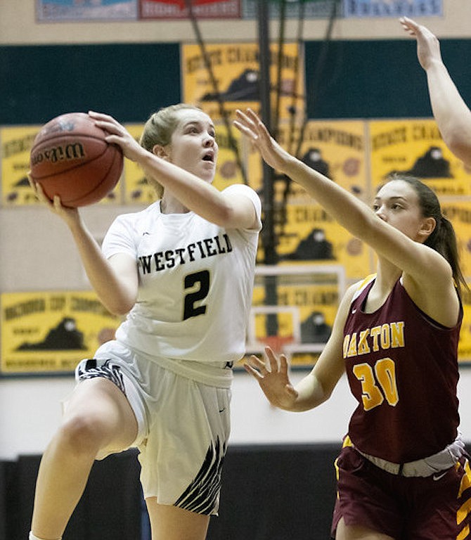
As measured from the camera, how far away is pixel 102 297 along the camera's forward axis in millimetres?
6312

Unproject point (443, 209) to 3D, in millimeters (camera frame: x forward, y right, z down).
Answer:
(13484, 1515, -443)

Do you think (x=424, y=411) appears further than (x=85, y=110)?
No

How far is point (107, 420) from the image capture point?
19.4 ft

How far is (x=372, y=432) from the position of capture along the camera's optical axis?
641 centimetres

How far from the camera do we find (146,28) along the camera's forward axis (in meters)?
13.8

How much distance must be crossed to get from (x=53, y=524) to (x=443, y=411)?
1390 mm

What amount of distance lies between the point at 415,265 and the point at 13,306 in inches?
306

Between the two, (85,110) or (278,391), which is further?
(85,110)

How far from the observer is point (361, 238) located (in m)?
5.84

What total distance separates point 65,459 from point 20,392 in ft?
24.7

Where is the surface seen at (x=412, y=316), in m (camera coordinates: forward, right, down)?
(6.25, 0.60, 0.16)

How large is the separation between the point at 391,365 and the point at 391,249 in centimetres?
64

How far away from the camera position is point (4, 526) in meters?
12.8

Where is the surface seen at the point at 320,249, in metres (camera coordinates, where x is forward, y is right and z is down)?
(13.46, 0.62, -0.15)

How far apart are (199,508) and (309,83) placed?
7394 mm

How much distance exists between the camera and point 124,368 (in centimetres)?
660

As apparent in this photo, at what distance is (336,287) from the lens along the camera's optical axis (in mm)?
13352

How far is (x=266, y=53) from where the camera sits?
13523mm

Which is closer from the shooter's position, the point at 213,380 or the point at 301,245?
the point at 213,380

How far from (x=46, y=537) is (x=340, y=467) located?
1.16 meters
